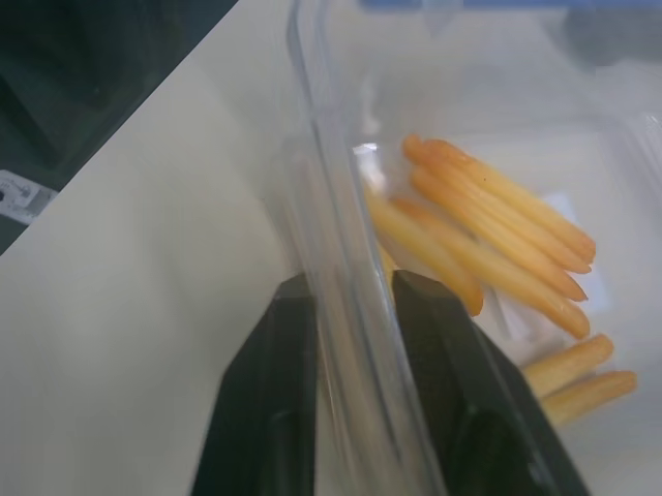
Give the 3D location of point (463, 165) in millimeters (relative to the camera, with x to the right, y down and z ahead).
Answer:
(47, -30, 145)

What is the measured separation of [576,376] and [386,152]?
10.2cm

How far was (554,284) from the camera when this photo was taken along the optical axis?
0.458 ft

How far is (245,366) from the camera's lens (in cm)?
6.9

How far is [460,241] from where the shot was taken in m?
0.136

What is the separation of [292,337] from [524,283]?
9.9 cm

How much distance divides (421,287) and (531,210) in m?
0.085

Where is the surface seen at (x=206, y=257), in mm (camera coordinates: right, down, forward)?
(-39, 3, 128)

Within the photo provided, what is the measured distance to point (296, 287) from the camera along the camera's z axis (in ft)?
0.270

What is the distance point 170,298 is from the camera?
0.400 ft

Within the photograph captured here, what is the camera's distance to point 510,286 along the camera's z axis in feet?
0.450

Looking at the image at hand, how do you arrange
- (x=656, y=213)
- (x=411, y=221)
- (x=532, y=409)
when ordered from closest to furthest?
(x=532, y=409) < (x=411, y=221) < (x=656, y=213)

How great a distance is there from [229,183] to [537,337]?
0.120 metres

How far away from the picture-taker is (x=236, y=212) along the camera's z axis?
0.444 feet

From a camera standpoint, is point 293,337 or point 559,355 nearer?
point 293,337

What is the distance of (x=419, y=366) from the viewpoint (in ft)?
0.245

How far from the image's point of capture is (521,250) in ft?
0.455

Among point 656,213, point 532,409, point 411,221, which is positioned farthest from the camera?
point 656,213

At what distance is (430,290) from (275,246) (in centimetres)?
6.7

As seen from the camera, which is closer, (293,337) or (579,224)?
(293,337)

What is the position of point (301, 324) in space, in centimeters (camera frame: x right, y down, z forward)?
(-0.5, 1.3, 7.2)

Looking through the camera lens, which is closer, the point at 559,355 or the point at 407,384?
the point at 407,384

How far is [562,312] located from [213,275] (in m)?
0.116
